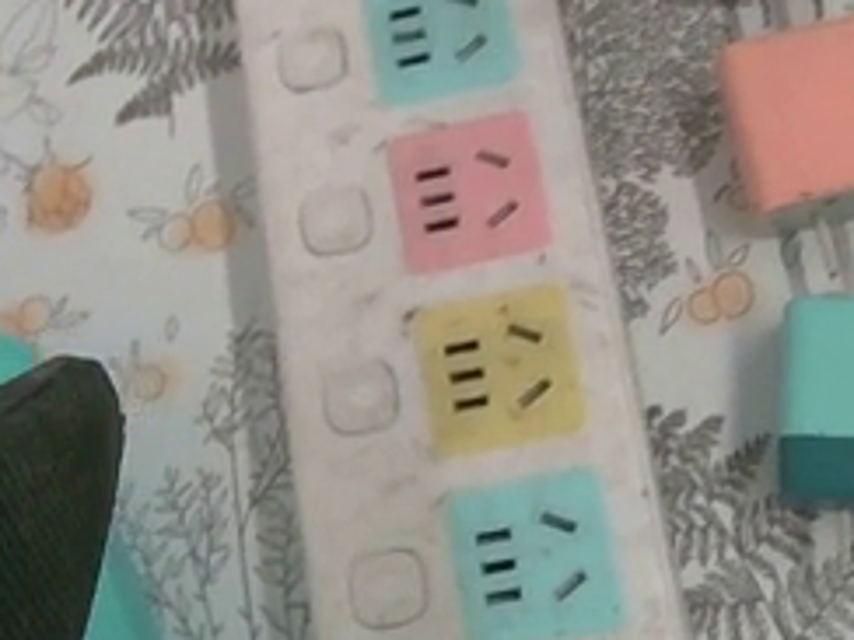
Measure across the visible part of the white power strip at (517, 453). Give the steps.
Actual span ≈ 7.7 cm
Endpoints: (298, 498), (641, 428)
Span in pixels = sqrt((641 - 298)^2 + (498 - 428)^2) = 350 px
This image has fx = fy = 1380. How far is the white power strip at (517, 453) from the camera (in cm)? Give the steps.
Depth = focal length * actual span / span in pixels = 1380 * 7.7 / 350 = 30.4 cm
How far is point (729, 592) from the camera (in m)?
0.313
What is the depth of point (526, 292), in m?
0.308
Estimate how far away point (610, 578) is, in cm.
28.8
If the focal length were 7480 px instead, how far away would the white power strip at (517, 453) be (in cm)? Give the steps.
Depth = focal length * actual span / span in pixels = 7480 * 7.7 / 350 = 164.6 cm
